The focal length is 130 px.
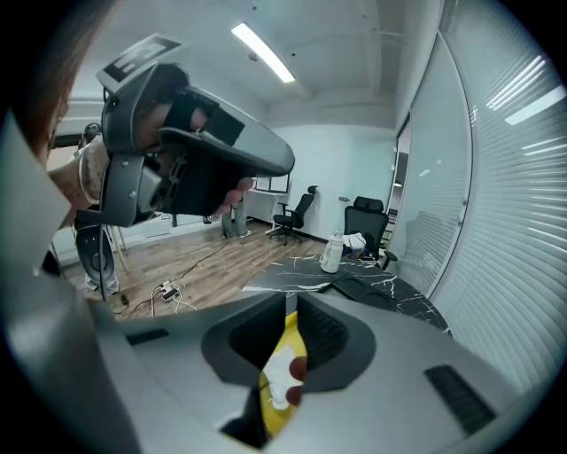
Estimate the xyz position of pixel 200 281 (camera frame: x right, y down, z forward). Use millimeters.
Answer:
(-954, 626, 1262)

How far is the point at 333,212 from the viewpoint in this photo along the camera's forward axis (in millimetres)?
2551

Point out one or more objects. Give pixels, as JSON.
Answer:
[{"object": "yellow packet", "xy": [282, 377]}]

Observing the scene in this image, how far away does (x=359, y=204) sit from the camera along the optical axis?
1477mm

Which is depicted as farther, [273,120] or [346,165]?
[273,120]

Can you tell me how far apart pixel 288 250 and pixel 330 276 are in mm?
1826

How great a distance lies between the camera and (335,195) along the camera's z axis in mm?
2476

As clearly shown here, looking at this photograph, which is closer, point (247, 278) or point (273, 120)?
point (247, 278)

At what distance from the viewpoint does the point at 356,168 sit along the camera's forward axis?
2191mm

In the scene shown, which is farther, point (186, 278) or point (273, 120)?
point (273, 120)

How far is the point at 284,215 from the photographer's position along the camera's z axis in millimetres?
2902

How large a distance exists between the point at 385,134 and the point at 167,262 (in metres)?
4.000

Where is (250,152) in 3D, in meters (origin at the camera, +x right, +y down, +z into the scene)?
(-0.027, -0.052, 0.089)

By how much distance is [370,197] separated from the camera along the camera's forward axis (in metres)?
2.152

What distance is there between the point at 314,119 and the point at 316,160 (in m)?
0.981

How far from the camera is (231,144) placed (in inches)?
3.16

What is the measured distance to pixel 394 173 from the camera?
1.851 meters

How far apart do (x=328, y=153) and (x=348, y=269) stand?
2471 mm
